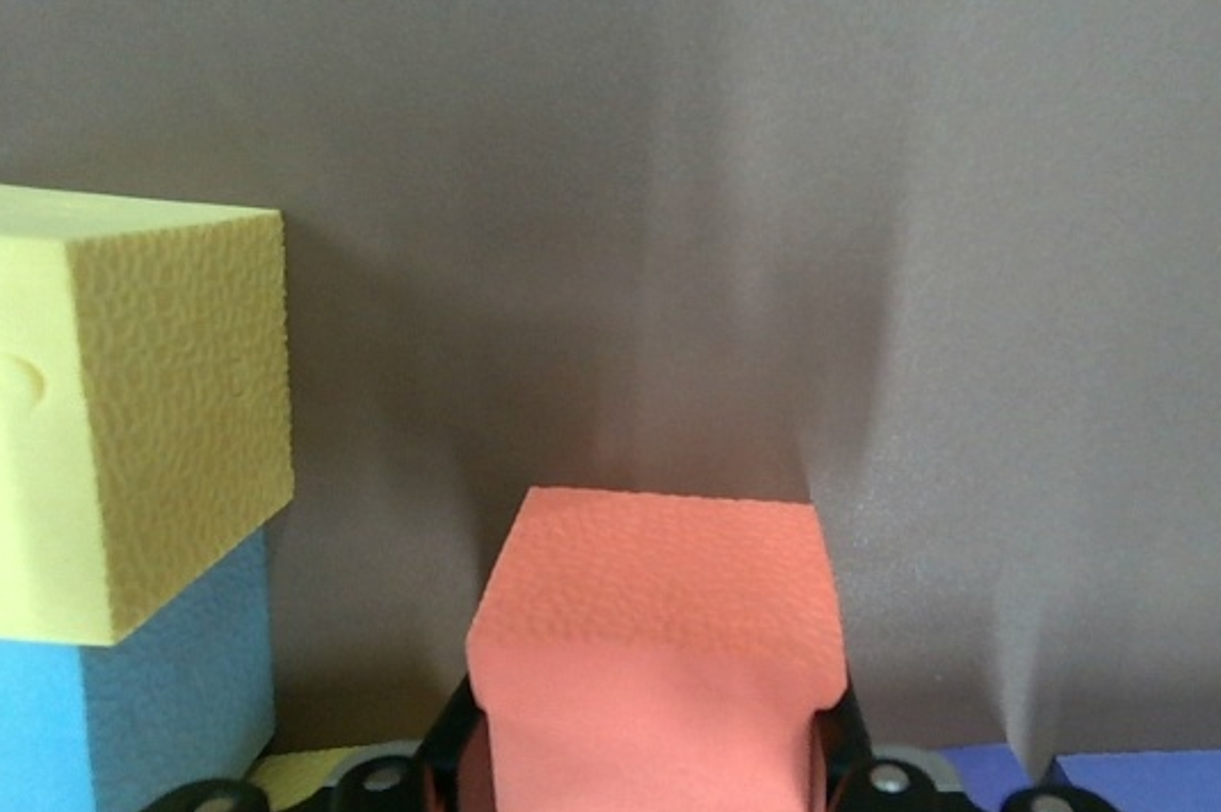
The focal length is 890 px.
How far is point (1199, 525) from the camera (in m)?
0.187
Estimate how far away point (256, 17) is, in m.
0.159
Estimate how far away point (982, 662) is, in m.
0.196
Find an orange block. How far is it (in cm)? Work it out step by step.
Pixel: (658, 639)
Opposite edges: (487, 712), (813, 712)
Span in pixels = 813 - 487 = 326 px
Real span ~ 4.8 cm
Distance from the camera = focal length * real span / span in pixels = 890 * 4.8 / 326 = 13.1 cm
